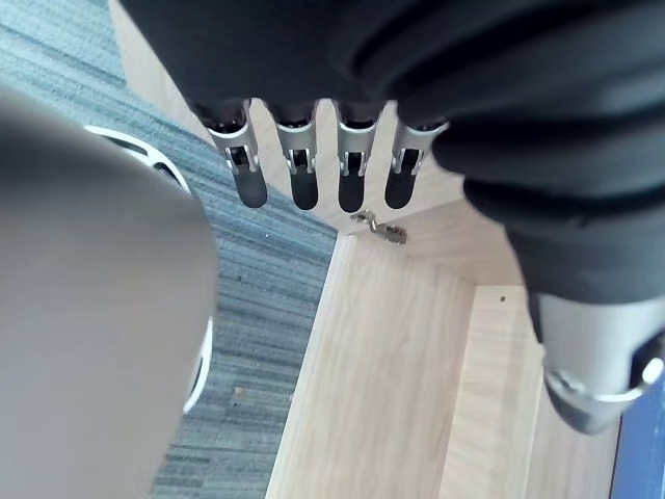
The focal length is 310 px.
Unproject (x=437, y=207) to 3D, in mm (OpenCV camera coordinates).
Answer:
(122, -66, 405)

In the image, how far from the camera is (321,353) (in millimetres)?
571

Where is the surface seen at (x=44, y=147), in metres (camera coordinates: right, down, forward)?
(-0.069, -0.026, 0.072)

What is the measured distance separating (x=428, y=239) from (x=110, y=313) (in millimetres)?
493

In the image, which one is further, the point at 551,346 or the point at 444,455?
the point at 444,455

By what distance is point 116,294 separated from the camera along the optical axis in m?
0.08

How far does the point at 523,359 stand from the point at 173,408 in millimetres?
653

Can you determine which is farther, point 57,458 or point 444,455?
point 444,455

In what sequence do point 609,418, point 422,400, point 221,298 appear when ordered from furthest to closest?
1. point 422,400
2. point 221,298
3. point 609,418

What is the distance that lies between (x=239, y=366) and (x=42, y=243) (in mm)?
557

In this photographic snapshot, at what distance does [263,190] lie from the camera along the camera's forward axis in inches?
5.55

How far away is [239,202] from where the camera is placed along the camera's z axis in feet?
1.95

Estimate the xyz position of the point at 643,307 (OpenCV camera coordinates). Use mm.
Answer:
(45, 7, 47)

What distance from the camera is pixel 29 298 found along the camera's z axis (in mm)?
67

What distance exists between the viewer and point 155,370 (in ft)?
0.29

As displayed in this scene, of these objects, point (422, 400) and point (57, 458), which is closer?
point (57, 458)

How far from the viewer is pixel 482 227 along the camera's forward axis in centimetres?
42.0

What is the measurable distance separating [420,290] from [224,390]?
16.71 inches

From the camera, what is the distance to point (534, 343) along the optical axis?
59.1cm

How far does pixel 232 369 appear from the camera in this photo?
56.9 centimetres

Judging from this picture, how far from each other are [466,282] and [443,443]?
1.146 ft

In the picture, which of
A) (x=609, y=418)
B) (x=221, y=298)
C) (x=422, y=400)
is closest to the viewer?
(x=609, y=418)
